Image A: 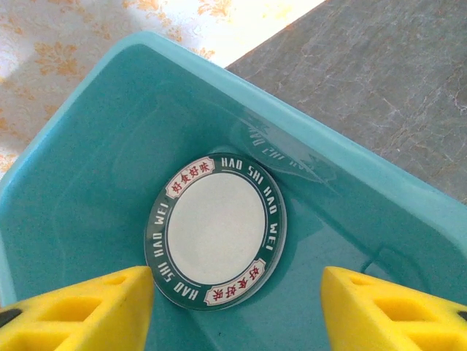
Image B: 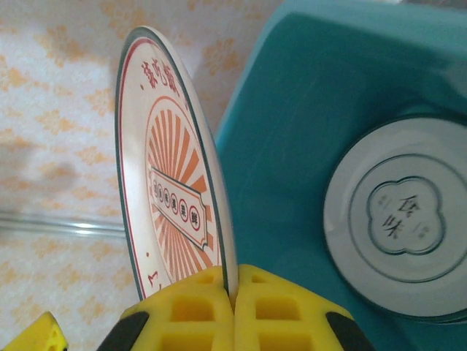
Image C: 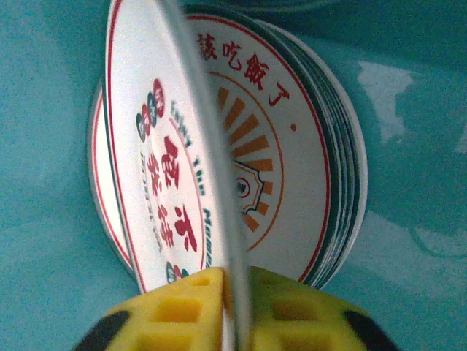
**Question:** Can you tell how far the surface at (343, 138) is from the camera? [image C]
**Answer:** 14 centimetres

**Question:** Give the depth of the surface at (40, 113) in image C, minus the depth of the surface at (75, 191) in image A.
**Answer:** -13 centimetres

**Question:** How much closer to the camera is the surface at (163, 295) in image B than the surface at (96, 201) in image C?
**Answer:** 15 centimetres

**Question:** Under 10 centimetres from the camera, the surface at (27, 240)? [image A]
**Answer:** no

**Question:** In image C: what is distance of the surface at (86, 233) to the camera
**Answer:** 21 centimetres

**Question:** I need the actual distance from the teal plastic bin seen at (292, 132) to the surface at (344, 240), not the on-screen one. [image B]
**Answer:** 13 centimetres

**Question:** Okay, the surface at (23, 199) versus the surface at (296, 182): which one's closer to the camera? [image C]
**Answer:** the surface at (296, 182)

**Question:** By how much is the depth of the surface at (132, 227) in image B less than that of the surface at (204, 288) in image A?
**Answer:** 9 centimetres

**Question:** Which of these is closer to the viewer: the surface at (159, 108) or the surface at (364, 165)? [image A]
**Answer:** the surface at (364, 165)

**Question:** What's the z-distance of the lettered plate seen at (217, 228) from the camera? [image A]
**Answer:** 34 centimetres

